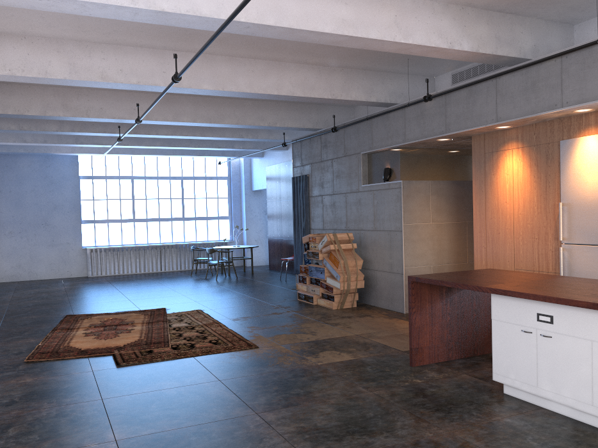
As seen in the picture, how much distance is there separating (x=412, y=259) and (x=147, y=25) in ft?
17.0

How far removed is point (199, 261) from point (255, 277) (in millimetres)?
2383

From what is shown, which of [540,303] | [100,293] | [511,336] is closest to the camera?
[540,303]

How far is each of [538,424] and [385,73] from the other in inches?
261

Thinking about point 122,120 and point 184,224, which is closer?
point 122,120

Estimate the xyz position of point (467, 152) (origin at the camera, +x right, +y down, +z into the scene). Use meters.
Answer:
(2.94, -1.26, 9.80)

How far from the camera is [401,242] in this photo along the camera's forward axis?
9072mm

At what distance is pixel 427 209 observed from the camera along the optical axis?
30.3 ft

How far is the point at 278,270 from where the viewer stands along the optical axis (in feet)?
55.2

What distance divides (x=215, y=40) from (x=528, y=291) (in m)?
5.20

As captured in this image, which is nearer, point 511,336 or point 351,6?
point 511,336

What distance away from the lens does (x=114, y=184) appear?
17601mm

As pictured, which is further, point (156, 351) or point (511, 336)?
point (156, 351)

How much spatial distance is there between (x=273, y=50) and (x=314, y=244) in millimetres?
3652

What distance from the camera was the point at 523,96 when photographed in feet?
21.8

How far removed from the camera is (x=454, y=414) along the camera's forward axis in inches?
176

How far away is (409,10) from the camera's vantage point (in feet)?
20.2

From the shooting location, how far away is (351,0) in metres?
5.87

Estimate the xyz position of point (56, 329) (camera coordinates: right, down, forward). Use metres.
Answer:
(-3.59, 1.58, 8.57)

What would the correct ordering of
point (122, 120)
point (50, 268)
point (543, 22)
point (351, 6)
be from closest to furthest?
point (351, 6), point (543, 22), point (122, 120), point (50, 268)

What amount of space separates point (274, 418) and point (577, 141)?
15.3 ft

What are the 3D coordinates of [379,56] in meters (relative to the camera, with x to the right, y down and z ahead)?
(1.20, -2.50, 8.48)

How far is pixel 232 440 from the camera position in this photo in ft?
13.6
